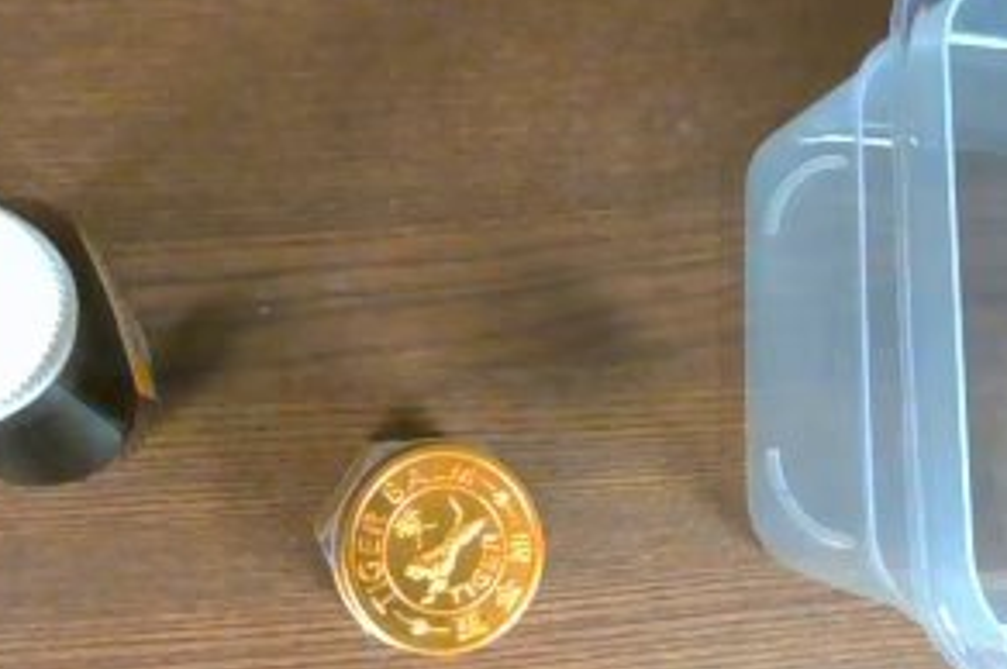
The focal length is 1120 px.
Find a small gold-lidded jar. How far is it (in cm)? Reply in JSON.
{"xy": [425, 529], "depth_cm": 21.0}
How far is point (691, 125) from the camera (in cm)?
29.7
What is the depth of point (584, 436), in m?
0.273
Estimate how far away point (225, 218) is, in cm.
26.7
